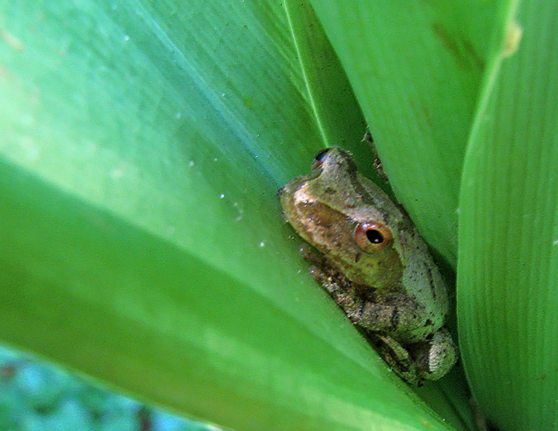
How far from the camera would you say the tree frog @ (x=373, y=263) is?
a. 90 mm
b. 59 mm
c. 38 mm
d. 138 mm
a.
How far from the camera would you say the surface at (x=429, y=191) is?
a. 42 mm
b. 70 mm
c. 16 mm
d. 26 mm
b.
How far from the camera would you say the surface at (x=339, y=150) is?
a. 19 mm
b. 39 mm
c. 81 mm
c.
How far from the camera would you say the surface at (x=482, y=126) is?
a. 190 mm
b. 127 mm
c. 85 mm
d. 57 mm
d.
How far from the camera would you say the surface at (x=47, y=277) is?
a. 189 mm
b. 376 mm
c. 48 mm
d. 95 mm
c.
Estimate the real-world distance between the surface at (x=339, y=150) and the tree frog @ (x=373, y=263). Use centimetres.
1.6 cm
